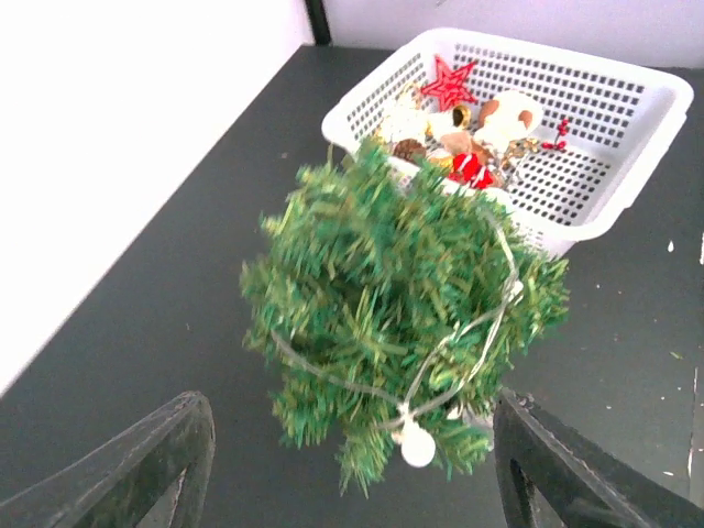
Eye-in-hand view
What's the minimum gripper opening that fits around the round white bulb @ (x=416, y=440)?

approx. 1.5 cm

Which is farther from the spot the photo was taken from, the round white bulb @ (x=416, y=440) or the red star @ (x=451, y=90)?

the red star

